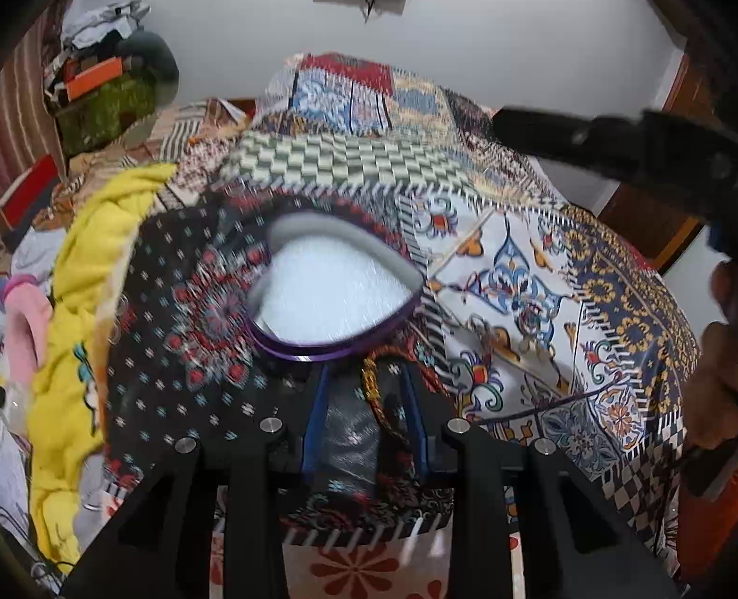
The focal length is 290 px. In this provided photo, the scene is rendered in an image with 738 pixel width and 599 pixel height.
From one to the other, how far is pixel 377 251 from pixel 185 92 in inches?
66.87

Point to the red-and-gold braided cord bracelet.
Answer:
[374,395]

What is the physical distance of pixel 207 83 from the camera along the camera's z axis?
101.4 centimetres

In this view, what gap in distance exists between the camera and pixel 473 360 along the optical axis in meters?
0.179

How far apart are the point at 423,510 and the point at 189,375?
15.6cm

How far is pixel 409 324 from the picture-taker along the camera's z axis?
0.184m

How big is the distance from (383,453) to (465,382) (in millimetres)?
70

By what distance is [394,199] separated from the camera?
9.89 inches

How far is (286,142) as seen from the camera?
0.870 feet

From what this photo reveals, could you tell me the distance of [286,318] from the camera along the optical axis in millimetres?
145

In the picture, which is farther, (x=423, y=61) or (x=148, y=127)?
(x=423, y=61)

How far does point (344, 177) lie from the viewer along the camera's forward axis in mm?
255

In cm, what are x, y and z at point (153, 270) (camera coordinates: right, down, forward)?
(-17.1, -2.3, 18.2)

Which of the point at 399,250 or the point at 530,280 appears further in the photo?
the point at 530,280

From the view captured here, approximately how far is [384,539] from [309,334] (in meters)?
0.109

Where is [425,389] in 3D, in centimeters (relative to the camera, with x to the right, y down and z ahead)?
(2.0, 3.3, 10.1)

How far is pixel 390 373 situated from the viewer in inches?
6.15

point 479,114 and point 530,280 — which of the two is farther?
point 479,114

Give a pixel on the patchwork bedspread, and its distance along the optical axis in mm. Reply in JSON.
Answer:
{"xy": [532, 286], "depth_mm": 245}
